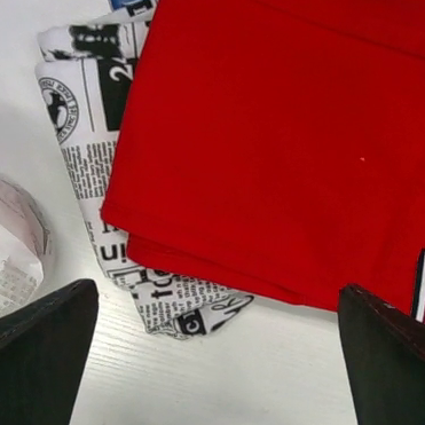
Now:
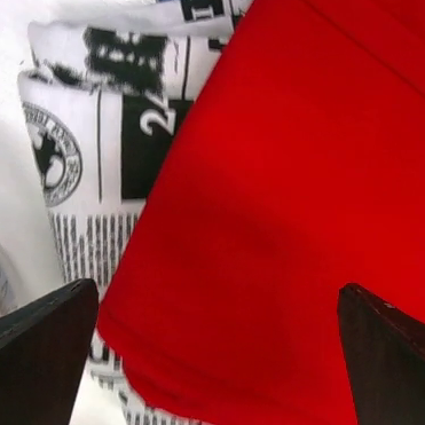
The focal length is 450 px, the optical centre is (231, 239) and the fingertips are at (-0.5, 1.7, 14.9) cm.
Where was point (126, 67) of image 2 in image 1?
[97, 44]
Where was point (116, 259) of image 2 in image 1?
[110, 171]
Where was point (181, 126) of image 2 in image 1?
[135, 75]
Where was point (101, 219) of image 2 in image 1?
[96, 145]
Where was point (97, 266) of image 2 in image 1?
[98, 179]
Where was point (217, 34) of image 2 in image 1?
[149, 18]
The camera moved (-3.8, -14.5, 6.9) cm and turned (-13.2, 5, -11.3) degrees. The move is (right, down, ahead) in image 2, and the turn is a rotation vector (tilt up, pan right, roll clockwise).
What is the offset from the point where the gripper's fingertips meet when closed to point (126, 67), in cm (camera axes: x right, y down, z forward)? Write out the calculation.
Match in image 1: (97, 44)
Lens distortion: small
With the camera's turn undone = (97, 44) rotated by (13.2, -5, 11.3) degrees = (89, -136)
Disparity in y = -136 - 67 = -203 px
Pixels from centre = -136 - 239 = -375 px
Depth = (focal length * move down - pixels from centre * move ahead) / disparity = (450 * (-14.5) - (-375) * 6.9) / (-203) = (-6525 - (-2587.5)) / (-203) = -3937.5 / (-203) = 19.4 cm
Right of the camera = (x - centre x) * depth / focal length = (126 - 231) * 19.4 / 450 = -4.5 cm
Down from the camera = (y - centre y) * depth / focal length = (67 - 239) * 19.4 / 450 = -7.4 cm
From the fingertips = (right, down, depth) - fingertips = (-4.5, -7.4, 19.4) - (-0.5, 1.7, 14.9) = (-4.0, -9.1, 4.5) cm
If I closed now, would that point be between the fingertips? no
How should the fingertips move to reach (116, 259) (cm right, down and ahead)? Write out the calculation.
Match in image 1: (110, 171)
Lens distortion: small
With the camera's turn undone = (110, 171) rotated by (13.2, -5, 11.3) degrees = (85, 26)
Disparity in y = 26 - 259 = -233 px
Pixels from centre = 26 - 239 = -213 px
Depth = (focal length * move down - pixels from centre * move ahead) / disparity = (450 * (-14.5) - (-213) * 6.9) / (-233) = (-6525 - (-1469.7)) / (-233) = -5055.3 / (-233) = 21.7 cm
Right of the camera = (x - centre x) * depth / focal length = (116 - 231) * 21.7 / 450 = -5.5 cm
Down from the camera = (y - centre y) * depth / focal length = (259 - 239) * 21.7 / 450 = 1.0 cm
From the fingertips = (right, down, depth) - fingertips = (-5.5, 1.0, 21.7) - (-0.5, 1.7, 14.9) = (-5.0, -0.7, 6.8) cm
If I closed now, would that point be between the fingertips? no
